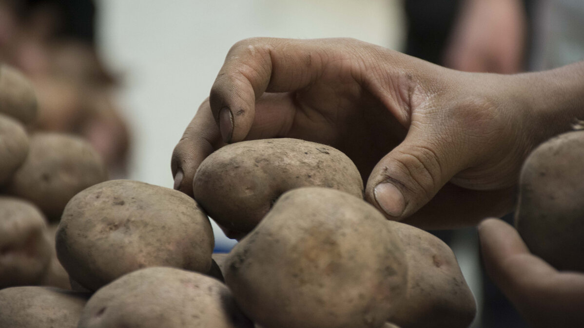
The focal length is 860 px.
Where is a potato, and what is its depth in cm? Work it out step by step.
Location: (266, 178)
Opposite edges: (194, 194), (350, 161)
Apparent span = √((350 - 194)² + (194 - 161)²) = 159 px
True span ≈ 7.0 cm
Distance = focal length · true span / apparent span = 860 · 7.0 / 159 = 37.9 cm
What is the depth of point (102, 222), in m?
0.36
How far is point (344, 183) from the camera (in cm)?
37.5
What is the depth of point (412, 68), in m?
0.46
